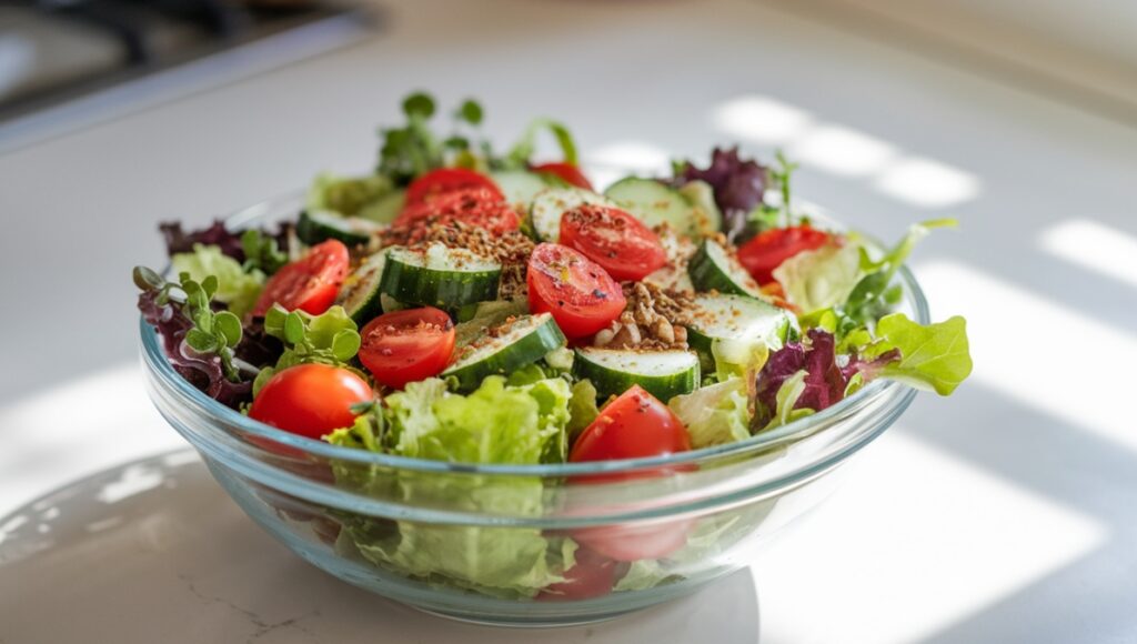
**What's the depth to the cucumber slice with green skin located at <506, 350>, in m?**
0.598 m

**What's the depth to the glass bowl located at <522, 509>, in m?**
0.550 m

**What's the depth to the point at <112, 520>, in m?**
0.671 m

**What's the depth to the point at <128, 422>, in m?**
0.732 m

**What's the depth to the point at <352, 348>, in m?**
0.615 m

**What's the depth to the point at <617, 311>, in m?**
0.629 m

